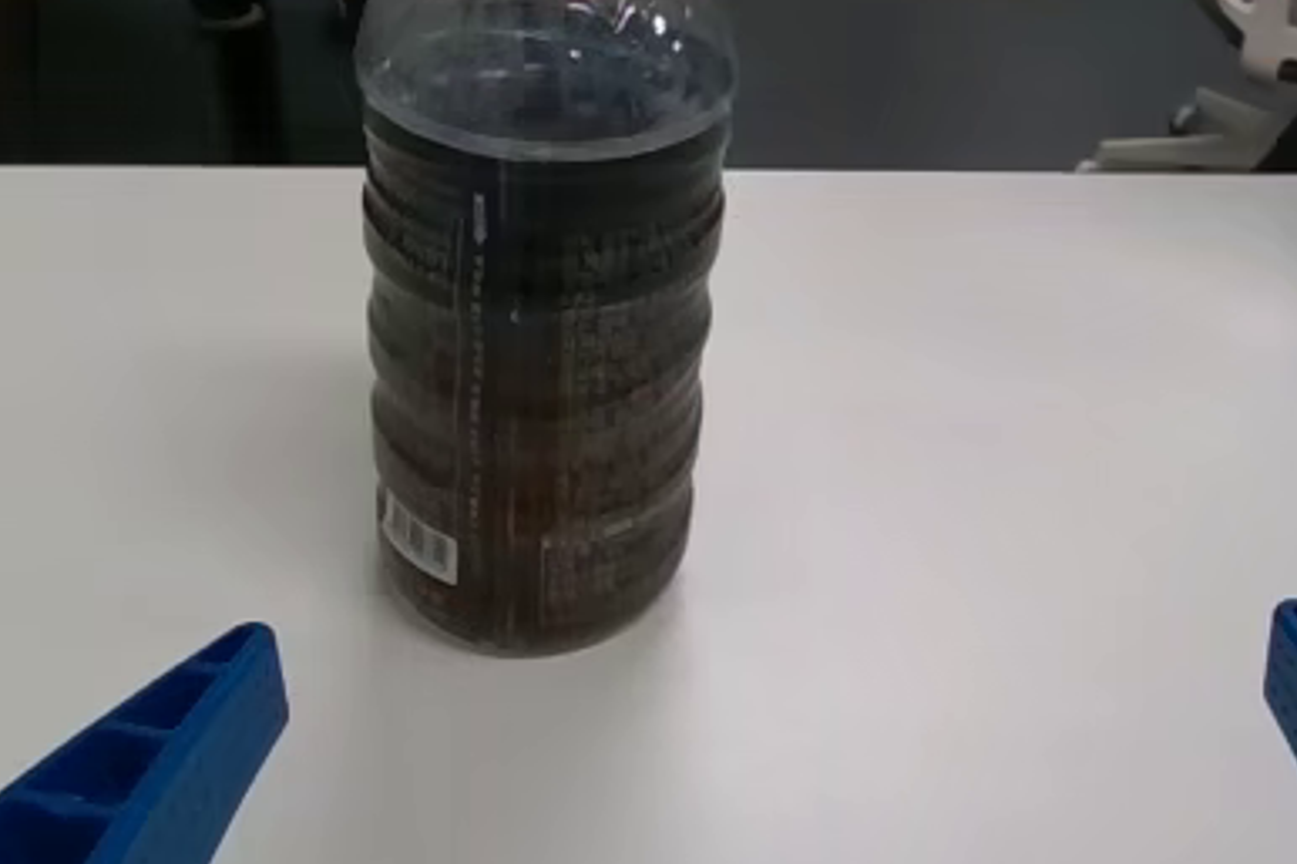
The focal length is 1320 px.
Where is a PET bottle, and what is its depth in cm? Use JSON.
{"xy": [542, 243], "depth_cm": 22.5}
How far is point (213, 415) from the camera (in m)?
0.333
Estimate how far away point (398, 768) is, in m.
0.248
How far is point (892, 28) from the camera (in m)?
2.981
